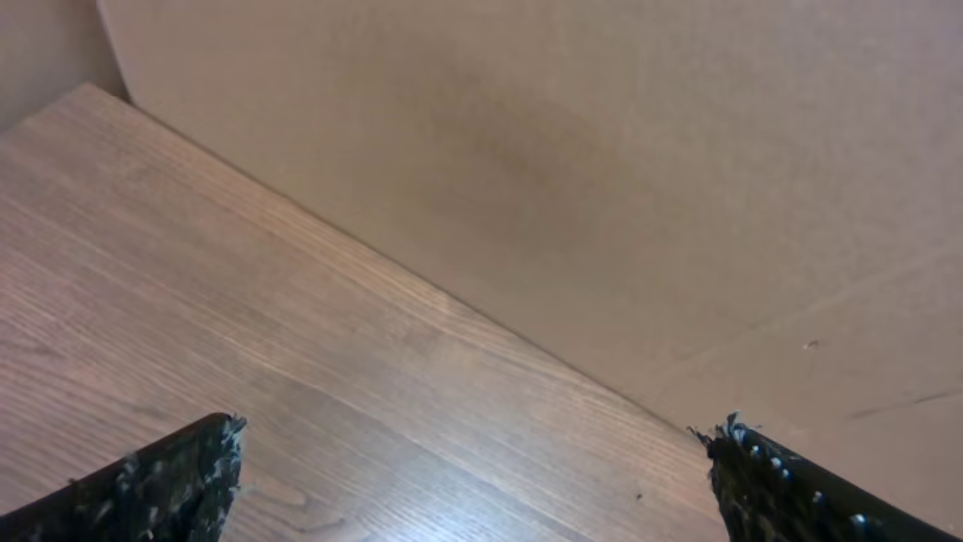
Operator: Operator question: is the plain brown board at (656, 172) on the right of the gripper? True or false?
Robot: True.
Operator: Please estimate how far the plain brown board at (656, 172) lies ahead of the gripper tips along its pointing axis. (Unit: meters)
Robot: Roughly 0.272 m.
